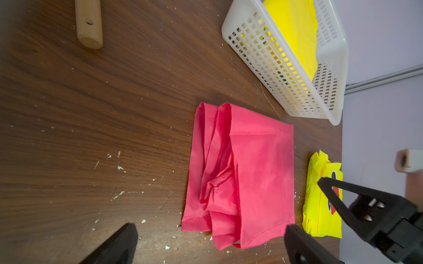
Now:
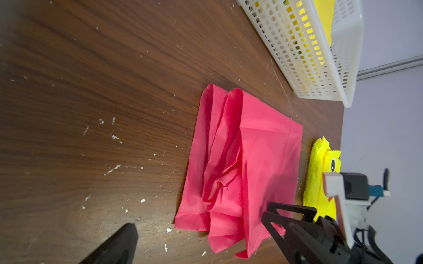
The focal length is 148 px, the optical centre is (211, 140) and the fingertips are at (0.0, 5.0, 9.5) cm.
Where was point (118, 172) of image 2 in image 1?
[122, 197]
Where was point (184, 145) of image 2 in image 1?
[180, 169]
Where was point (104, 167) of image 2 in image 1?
[111, 194]
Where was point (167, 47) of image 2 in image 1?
[164, 88]
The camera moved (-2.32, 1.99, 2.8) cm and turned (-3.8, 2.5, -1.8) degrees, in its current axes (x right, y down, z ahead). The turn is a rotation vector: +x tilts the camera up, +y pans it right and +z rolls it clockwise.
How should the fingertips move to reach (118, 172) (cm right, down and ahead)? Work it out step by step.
Same point in image 1: (122, 197)
Lens distortion: small, but non-square pixels can throw off triangulation
Estimated depth ≈ 16.2 cm
Right of the camera ≈ -10.2 cm
Down from the camera ≈ 3.2 cm
Offset = (right, down, depth) - fingertips = (-10.2, 3.2, 16.2) - (0.0, 5.0, 9.5) = (-10.2, -1.8, 6.7) cm
Would closing now pinch that exact spot? no
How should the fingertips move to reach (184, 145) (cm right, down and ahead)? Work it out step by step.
Same point in image 1: (180, 169)
Lens distortion: small, but non-square pixels can throw off triangulation
Estimated depth ≈ 20.9 cm
Right of the camera = (x - centre x) · depth / focal length = (184 - 211) · 20.9 / 148 = -3.8 cm
Down from the camera = (y - centre y) · depth / focal length = (145 - 140) · 20.9 / 148 = 0.7 cm
Offset = (right, down, depth) - fingertips = (-3.8, 0.7, 20.9) - (0.0, 5.0, 9.5) = (-3.8, -4.3, 11.4) cm
Would closing now pinch that exact spot? no
